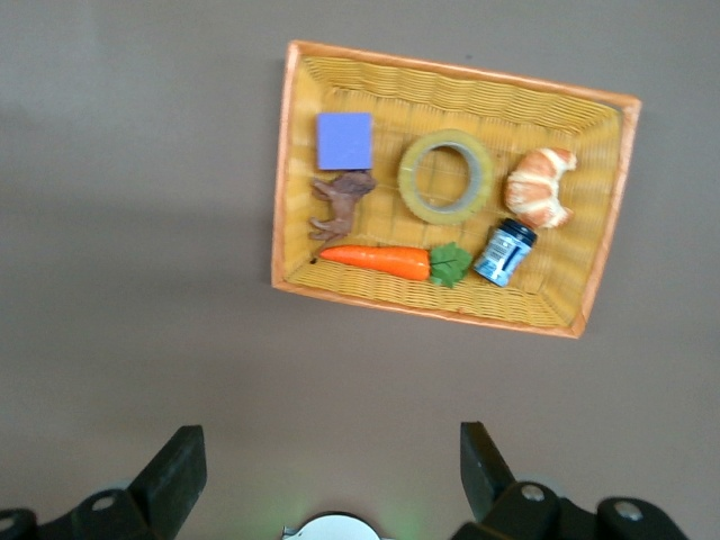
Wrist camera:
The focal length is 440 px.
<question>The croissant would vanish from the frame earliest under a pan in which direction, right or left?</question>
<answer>left</answer>
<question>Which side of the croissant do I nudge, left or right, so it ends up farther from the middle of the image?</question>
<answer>left</answer>
